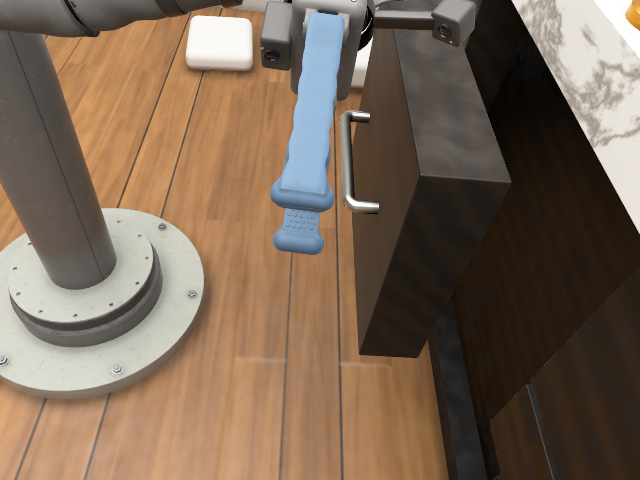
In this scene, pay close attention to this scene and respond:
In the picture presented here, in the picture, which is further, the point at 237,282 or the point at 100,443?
the point at 237,282

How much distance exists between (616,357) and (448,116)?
0.25 m

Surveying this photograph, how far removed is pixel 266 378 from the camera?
117.4 cm

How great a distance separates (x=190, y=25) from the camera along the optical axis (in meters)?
2.05

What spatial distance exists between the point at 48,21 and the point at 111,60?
1748mm

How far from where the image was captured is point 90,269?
1.09 m

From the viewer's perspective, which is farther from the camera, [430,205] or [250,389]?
[250,389]

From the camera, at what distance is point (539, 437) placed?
500 millimetres

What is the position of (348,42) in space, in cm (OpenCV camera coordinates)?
(1.9, -13.4, 33.8)

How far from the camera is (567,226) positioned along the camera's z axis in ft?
2.61

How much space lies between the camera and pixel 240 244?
1.43 metres

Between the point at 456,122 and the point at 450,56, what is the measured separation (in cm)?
12.4

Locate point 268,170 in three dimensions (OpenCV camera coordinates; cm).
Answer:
(-17.0, -22.9, 164.3)

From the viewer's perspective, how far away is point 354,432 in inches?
43.83

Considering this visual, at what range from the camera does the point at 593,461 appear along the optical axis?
415 millimetres

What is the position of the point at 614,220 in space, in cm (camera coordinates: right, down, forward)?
(40.3, -2.7, 68.3)

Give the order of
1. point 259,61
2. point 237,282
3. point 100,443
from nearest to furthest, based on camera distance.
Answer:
point 100,443
point 237,282
point 259,61

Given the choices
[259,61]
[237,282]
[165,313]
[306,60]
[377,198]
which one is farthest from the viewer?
[259,61]

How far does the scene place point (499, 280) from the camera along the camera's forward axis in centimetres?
102.8

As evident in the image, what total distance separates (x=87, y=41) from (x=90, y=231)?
53.86 inches

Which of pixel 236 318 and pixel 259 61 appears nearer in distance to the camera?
pixel 236 318

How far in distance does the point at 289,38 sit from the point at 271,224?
1.16m

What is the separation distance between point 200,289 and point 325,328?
33.3 centimetres
